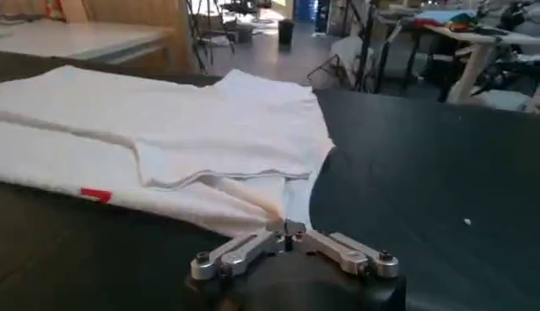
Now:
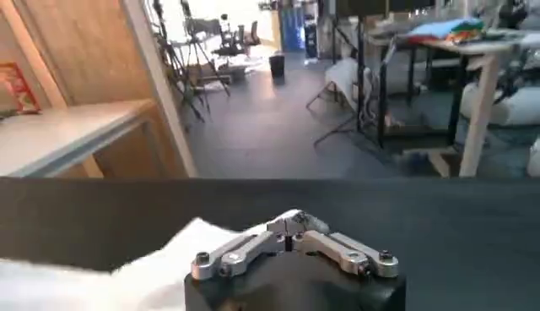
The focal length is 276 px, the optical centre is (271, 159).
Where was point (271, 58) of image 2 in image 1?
[280, 23]
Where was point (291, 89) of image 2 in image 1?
[295, 57]
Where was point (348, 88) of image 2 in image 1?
[350, 61]
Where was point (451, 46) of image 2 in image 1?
[447, 31]
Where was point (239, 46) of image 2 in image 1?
[250, 5]
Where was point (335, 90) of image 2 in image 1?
[337, 64]
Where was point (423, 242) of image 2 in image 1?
[379, 118]
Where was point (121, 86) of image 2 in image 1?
[144, 13]
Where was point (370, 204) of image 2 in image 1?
[351, 100]
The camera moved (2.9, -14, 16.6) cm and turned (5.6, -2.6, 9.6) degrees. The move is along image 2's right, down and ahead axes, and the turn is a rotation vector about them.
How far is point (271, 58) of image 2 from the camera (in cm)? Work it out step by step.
Same point in image 1: (280, 23)
Lens distortion: small
Without the rotation = (280, 23) rotated by (-5.6, 2.6, -9.6) degrees = (272, 54)
Disparity in y = 54 - 58 = -4 px, too small to triangulate
Depth ≈ 506.2 cm
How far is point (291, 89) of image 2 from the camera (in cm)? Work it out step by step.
Same point in image 1: (295, 57)
Lens distortion: small
Without the rotation = (295, 57) rotated by (-5.6, 2.6, -9.6) degrees = (292, 83)
Disparity in y = 83 - 89 = -6 px, too small to triangulate
Depth ≈ 421.0 cm
